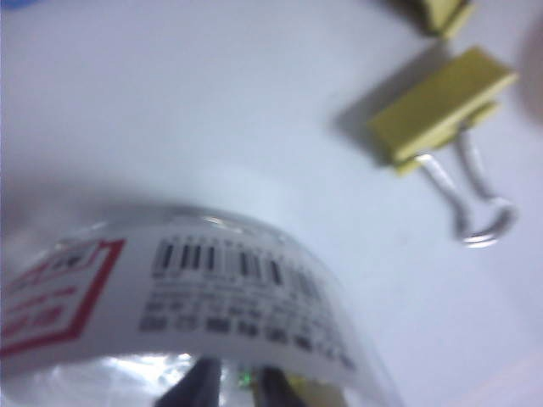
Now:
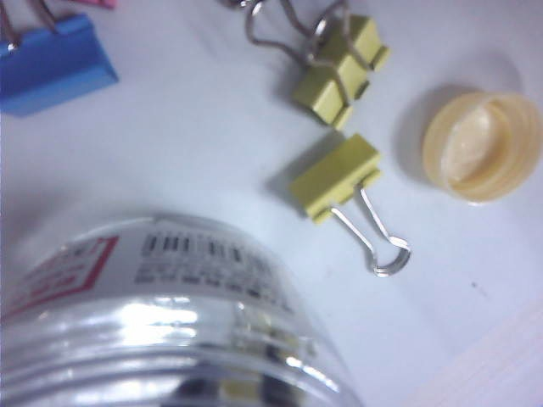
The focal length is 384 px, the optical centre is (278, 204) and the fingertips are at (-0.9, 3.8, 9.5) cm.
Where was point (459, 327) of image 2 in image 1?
out of view
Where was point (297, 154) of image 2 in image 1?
[383, 78]
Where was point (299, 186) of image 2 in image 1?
[381, 125]
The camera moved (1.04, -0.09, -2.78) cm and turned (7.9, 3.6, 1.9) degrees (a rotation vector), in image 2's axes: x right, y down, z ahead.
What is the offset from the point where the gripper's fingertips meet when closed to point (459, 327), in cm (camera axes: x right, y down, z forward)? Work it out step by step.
Same point in image 1: out of view, so can't triangulate
Depth by eye ≈ 14.6 cm
Right of the camera = (x - centre x) * depth / focal length = (459 - 278) * 14.6 / 384 = 6.9 cm
Down from the camera = (y - centre y) * depth / focal length = (327 - 204) * 14.6 / 384 = 4.7 cm
From the fingertips = (right, down, depth) - fingertips = (6.9, 4.7, 14.6) - (-0.9, 3.8, 9.5) = (7.8, 0.9, 5.1) cm
Would closing now pinch that exact spot? no
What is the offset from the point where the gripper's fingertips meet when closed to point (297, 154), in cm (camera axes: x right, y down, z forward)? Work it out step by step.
Same point in image 1: (383, 78)
Lens distortion: small
Corrected for the turn = (383, 78) rotated by (-7.9, -3.6, -1.9) degrees = (351, 133)
Disparity in x = 351 - 297 = 54 px
Pixels from centre = 351 - 278 = 73 px
Depth = (focal length * move right - pixels from centre * move ahead) / disparity = (384 * 1.04 - 73 * (-2.78)) / 54 = (399.36 - (-202.94)) / 54 = 602.3 / 54 = 11.2 cm
Right of the camera = (x - centre x) * depth / focal length = (297 - 278) * 11.2 / 384 = 0.6 cm
Down from the camera = (y - centre y) * depth / focal length = (154 - 204) * 11.2 / 384 = -1.5 cm
From the fingertips = (right, down, depth) - fingertips = (0.6, -1.5, 11.2) - (-0.9, 3.8, 9.5) = (1.5, -5.3, 1.7) cm
Would closing now pinch that exact spot? no
